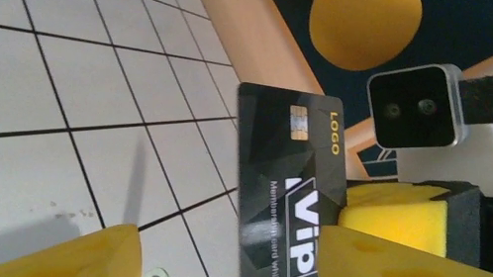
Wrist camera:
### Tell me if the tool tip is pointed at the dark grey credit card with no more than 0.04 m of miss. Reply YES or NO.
YES.

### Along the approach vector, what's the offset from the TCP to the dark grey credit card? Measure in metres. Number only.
0.028

